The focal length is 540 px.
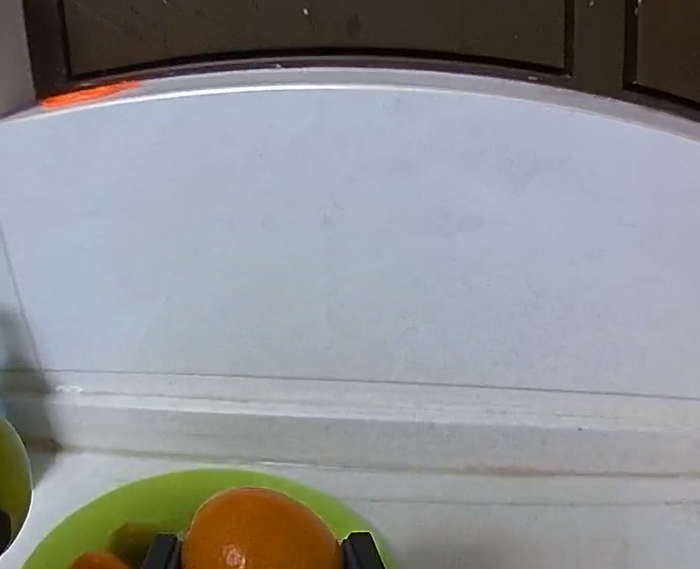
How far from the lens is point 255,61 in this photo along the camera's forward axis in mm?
327

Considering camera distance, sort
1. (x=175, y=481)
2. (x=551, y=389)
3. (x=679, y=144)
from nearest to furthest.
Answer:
1. (x=679, y=144)
2. (x=175, y=481)
3. (x=551, y=389)

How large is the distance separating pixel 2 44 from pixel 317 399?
328mm

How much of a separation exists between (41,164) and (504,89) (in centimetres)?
27.4

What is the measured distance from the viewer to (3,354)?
34.6 cm

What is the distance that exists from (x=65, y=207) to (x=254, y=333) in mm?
145

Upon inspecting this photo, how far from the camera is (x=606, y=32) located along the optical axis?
1.018 ft

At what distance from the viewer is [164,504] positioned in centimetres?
29.8

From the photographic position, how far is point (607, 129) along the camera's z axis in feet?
0.90

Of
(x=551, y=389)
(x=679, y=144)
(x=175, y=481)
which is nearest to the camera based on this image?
(x=679, y=144)

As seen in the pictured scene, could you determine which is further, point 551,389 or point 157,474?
point 551,389

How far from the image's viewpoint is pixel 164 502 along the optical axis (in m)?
0.30

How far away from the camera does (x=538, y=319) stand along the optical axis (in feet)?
1.07

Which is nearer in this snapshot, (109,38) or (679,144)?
(679,144)

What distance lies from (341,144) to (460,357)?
0.496ft

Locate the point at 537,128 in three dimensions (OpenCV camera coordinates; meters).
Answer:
(0.104, -0.089, 0.277)

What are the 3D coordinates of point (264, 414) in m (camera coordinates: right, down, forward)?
(-0.056, 0.085, 0.345)

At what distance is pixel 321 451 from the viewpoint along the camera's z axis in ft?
1.16

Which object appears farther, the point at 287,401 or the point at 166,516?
the point at 287,401

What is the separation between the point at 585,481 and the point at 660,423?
0.237ft

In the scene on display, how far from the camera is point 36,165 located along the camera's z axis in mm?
286

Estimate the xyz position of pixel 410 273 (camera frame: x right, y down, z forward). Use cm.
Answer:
(3.6, -0.7, 31.7)

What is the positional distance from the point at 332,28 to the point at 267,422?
26.4 centimetres
